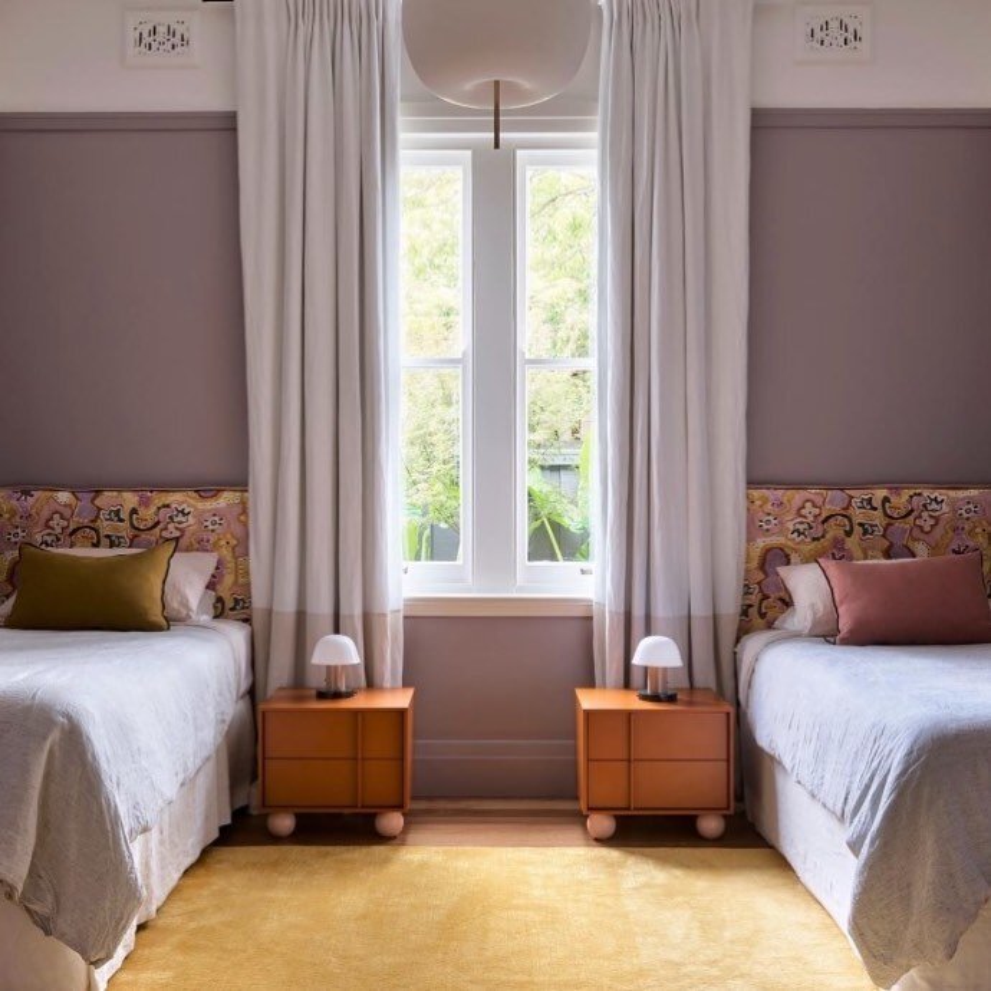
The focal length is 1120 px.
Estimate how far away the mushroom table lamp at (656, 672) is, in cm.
367.2
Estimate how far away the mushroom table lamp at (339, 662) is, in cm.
369.5
